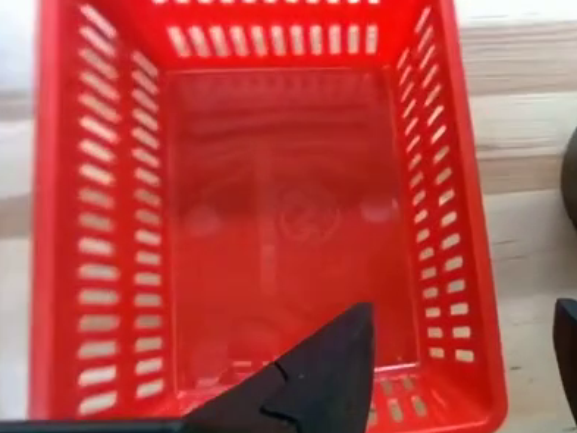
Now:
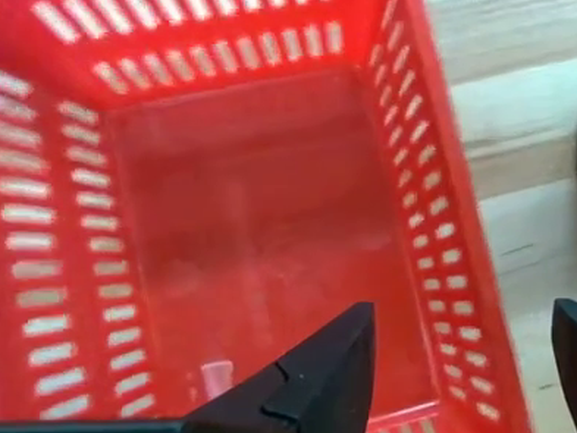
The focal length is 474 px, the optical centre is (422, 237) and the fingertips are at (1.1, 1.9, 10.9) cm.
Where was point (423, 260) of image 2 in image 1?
[423, 242]
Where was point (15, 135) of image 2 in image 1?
[100, 65]
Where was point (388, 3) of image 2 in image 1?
[423, 13]
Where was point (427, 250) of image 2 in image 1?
[429, 233]
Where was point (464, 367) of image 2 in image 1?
[451, 334]
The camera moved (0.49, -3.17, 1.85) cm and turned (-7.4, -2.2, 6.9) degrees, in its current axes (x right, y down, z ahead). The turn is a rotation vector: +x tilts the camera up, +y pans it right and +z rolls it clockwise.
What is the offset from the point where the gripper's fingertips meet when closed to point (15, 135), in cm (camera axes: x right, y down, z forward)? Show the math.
Same point in image 1: (100, 65)
Lens distortion: small
Corrected for the turn = (100, 65) rotated by (7.4, 2.2, -6.9) degrees = (88, 39)
Disparity in y = 39 - 135 = -96 px
Pixels from centre = 39 - 237 = -198 px
Depth = (focal length * move down - pixels from centre * move ahead) / disparity = (474 * (-3.17) - (-198) * 1.85) / (-96) = (-1502.58 - (-366.3)) / (-96) = -1136.28 / (-96) = 11.8 cm
Right of the camera ≈ -10.3 cm
Down from the camera ≈ -2.6 cm
Offset = (right, down, depth) - fingertips = (-10.3, -2.6, 11.8) - (1.1, 1.9, 10.9) = (-11.4, -4.5, 0.9) cm
If I closed now, would that point be between the fingertips? no
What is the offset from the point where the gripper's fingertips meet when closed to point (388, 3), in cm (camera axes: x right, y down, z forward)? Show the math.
Same point in image 1: (423, 13)
Lens distortion: small
Corrected for the turn = (423, 13) rotated by (7.4, 2.2, -6.9) degrees = (409, -66)
Disparity in y = -66 - 3 = -69 px
Pixels from centre = -66 - 237 = -303 px
Depth = (focal length * move down - pixels from centre * move ahead) / disparity = (474 * (-3.17) - (-303) * 1.85) / (-69) = (-1502.58 - (-560.55)) / (-69) = -942.03 / (-69) = 13.7 cm
Right of the camera = (x - centre x) * depth / focal length = (388 - 422) * 13.7 / 474 = -1.0 cm
Down from the camera = (y - centre y) * depth / focal length = (3 - 237) * 13.7 / 474 = -6.8 cm
Offset = (right, down, depth) - fingertips = (-1.0, -6.8, 13.7) - (1.1, 1.9, 10.9) = (-2.1, -8.7, 2.8) cm
If I closed now, would that point be between the fingertips? no
